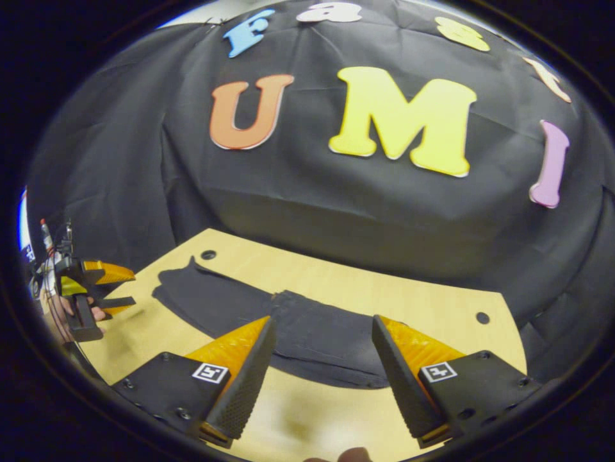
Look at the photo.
> nearer the camera? the jeans at 310,333 or the table at 425,298
the jeans
> Judging by depth only, is the spot at pixel 438,176 nearer to the viewer than the spot at pixel 214,189?
yes
> distance camera the spot at pixel 352,171
approximately 19.7 in
> Estimate the camera's range to the spot at pixel 176,181.
approximately 22.8 in
> Q: distance between the jeans at 310,333 and the table at 425,298?
approximately 13.9 in
